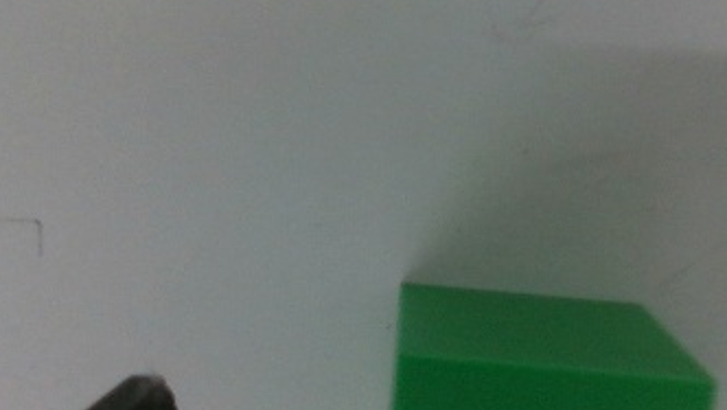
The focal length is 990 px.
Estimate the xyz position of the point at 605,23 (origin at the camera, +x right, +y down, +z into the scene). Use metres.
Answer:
(0.048, -0.036, 0.192)

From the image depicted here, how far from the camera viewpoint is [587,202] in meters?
0.195

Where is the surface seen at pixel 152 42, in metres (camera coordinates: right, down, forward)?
(-0.041, -0.032, 0.195)

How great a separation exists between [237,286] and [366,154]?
0.120 feet

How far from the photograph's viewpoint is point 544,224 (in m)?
0.196

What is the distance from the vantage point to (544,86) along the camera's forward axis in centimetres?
19.3

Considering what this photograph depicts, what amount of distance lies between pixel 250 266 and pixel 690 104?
0.305ft

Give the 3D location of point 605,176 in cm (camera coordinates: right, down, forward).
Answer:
(4.8, -0.6, 19.5)

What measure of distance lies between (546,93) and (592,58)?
0.011m

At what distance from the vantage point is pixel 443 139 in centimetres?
19.5

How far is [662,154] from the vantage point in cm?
19.4

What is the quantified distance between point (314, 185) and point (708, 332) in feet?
0.277

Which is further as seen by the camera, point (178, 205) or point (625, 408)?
point (178, 205)

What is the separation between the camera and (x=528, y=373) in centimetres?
14.9

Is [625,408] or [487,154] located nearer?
[625,408]

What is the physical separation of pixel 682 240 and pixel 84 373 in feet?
0.401

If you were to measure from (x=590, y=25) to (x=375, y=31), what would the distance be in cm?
4.2

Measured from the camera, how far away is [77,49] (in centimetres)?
19.6

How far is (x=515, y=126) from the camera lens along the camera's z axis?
7.65 inches

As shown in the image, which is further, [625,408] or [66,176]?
[66,176]

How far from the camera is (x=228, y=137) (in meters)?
0.196
